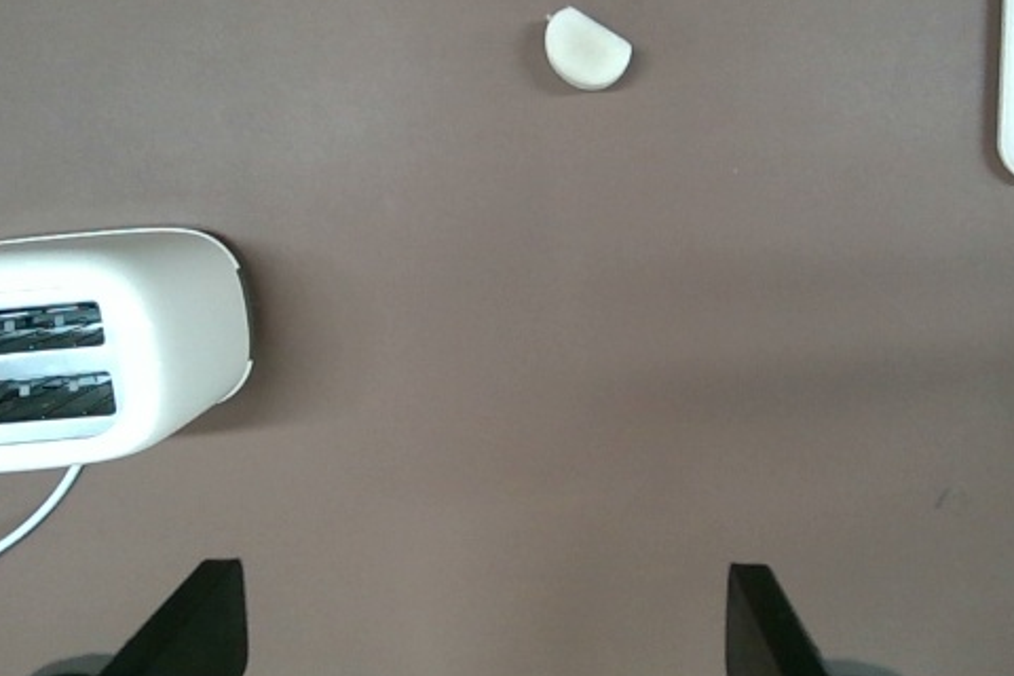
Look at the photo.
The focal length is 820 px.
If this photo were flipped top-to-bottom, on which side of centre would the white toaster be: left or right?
Left.
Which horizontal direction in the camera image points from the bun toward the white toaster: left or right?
Left.
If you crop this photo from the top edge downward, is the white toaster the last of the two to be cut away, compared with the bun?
Yes.
